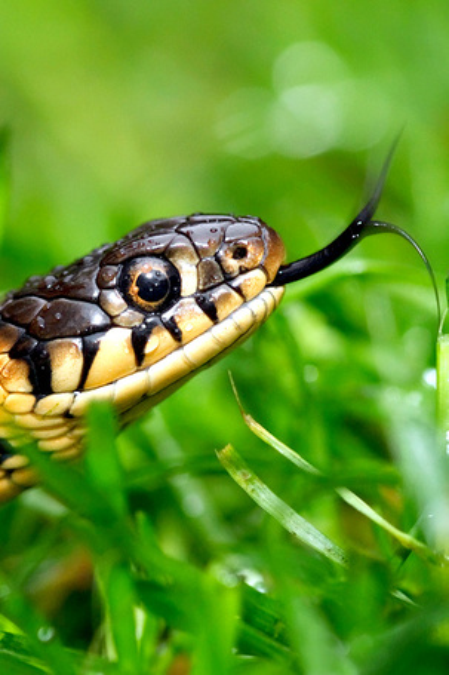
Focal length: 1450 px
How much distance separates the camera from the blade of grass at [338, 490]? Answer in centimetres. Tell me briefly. Looks like 11.9 centimeters.
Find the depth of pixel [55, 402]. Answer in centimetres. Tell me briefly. About 13.6 centimeters.
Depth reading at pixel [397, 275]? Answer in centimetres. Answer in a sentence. Pixel [397, 275] sits about 15.4 centimeters away.
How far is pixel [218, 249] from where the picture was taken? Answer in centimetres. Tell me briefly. About 14.0 centimeters from the camera.
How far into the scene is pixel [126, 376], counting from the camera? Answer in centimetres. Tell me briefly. Maybe 13.6 centimeters.
